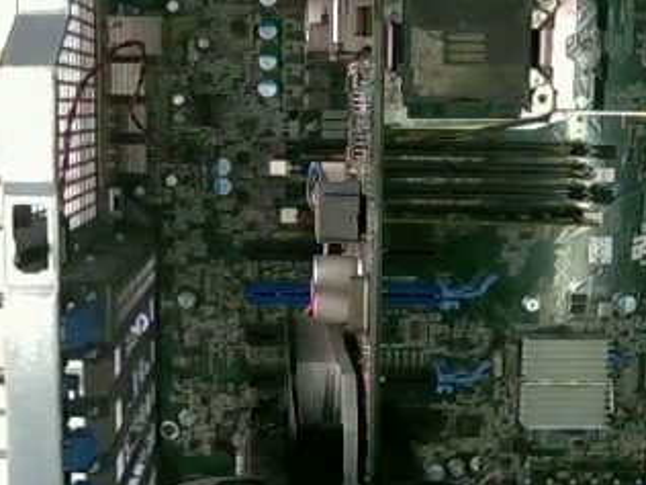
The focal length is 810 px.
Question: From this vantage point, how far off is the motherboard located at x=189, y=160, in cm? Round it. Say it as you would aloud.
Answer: Thirty-seven centimetres

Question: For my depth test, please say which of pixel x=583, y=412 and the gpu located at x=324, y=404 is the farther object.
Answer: Pixel x=583, y=412

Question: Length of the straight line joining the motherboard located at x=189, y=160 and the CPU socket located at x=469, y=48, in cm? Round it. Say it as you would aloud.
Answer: Fourteen centimetres

